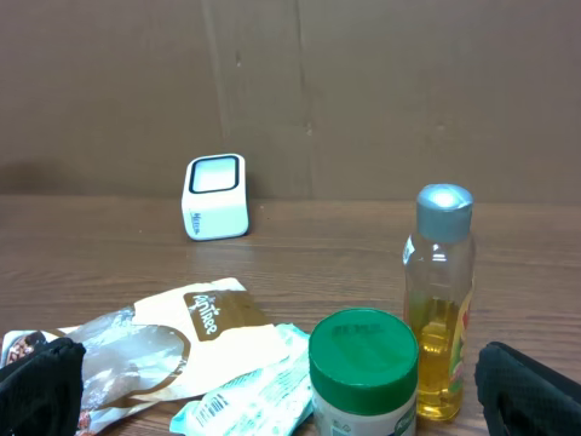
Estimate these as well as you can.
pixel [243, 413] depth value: 26.5 cm
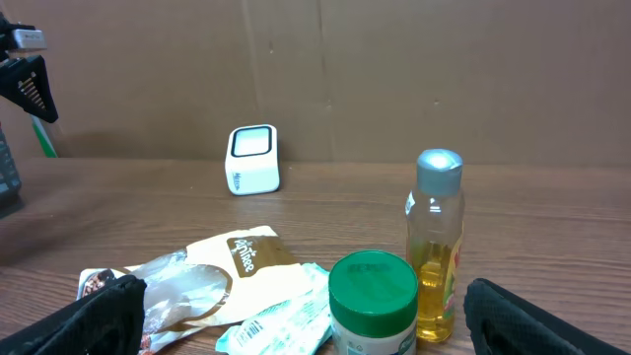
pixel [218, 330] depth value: 30.9 cm
